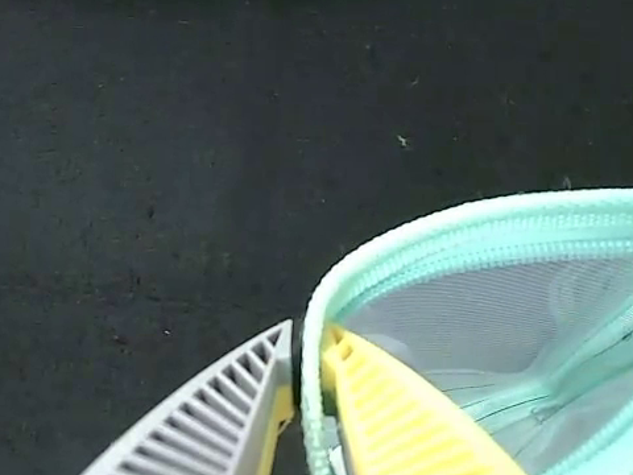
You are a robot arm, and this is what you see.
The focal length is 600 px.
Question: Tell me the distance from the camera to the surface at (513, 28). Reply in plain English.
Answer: 30.8 centimetres.

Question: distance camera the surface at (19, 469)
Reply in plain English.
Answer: 27.5 centimetres, roughly.

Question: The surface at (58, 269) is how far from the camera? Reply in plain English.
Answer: The surface at (58, 269) sits about 29.1 centimetres away.

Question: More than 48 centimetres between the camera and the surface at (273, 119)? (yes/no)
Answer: No

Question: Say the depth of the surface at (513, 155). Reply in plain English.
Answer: Somewhere near 29.5 centimetres.

